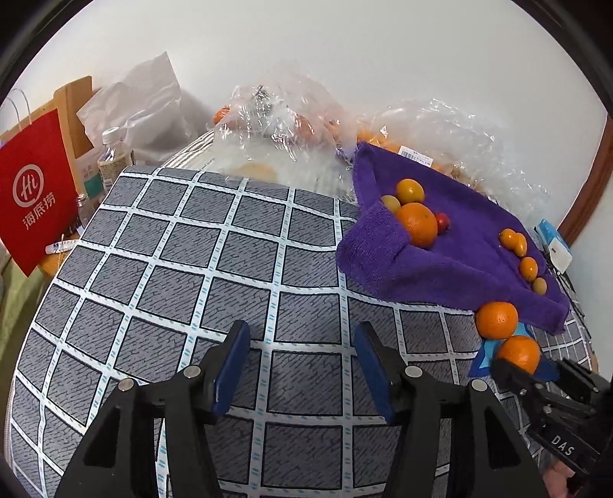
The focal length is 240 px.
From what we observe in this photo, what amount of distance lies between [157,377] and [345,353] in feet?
0.329

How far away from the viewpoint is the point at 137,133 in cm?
27.3

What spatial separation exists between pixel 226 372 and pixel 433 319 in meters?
0.145

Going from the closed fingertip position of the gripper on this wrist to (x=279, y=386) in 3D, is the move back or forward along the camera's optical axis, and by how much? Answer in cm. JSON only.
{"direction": "back", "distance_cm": 2.5}

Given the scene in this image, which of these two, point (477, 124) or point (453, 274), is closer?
point (453, 274)

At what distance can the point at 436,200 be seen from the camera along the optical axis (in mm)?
279

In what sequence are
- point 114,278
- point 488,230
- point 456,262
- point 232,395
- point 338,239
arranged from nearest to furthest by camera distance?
point 232,395 < point 114,278 < point 456,262 < point 338,239 < point 488,230

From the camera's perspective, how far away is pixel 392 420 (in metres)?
0.062

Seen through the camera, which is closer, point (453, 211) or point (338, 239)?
point (338, 239)

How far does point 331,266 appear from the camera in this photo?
161mm

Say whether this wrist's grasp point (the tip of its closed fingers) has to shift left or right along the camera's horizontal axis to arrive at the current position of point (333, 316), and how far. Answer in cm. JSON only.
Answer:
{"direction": "right", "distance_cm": 1.8}

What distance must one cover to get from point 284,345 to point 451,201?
0.314 m

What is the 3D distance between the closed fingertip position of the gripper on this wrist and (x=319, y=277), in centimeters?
3.8

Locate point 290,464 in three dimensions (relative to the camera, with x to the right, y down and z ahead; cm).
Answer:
(-0.5, 8.9, 7.8)

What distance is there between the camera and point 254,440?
84mm

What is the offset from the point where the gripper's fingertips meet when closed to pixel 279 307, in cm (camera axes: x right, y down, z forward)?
(-1.3, -1.1, 0.5)

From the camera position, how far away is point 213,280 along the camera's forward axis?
5.35 inches

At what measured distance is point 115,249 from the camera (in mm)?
129

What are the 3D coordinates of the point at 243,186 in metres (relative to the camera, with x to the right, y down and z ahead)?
(-0.051, -0.068, 0.188)

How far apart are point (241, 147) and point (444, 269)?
0.732 feet

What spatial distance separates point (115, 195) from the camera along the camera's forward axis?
152mm

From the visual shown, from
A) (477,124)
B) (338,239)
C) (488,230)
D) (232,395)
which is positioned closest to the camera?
(232,395)

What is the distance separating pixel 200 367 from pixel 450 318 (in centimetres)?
17.3

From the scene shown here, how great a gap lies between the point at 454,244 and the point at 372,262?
0.149m

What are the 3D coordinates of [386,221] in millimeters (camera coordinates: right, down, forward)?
(50, -26, 131)

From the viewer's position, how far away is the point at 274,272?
0.494ft

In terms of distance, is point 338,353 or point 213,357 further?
point 338,353
